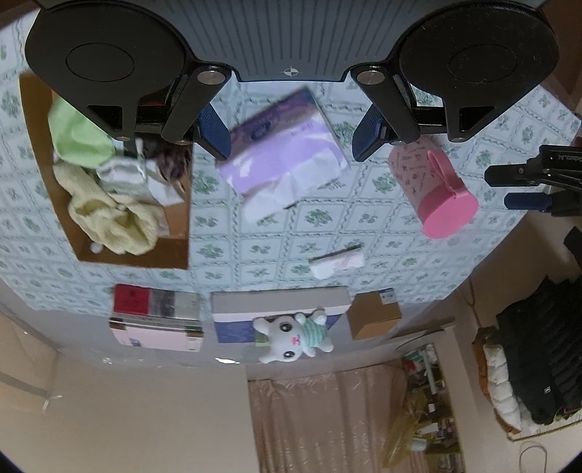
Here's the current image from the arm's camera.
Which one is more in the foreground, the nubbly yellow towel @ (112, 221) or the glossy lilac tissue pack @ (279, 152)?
The glossy lilac tissue pack

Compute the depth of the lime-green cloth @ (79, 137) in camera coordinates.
235mm

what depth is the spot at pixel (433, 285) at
835mm

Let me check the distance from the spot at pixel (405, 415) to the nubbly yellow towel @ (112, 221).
2164mm

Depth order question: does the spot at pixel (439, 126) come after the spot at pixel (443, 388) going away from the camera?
No

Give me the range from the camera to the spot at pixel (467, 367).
1396mm

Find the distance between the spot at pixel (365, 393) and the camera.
1926mm

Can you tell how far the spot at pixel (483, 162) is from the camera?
428mm

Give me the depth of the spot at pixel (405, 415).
1510mm

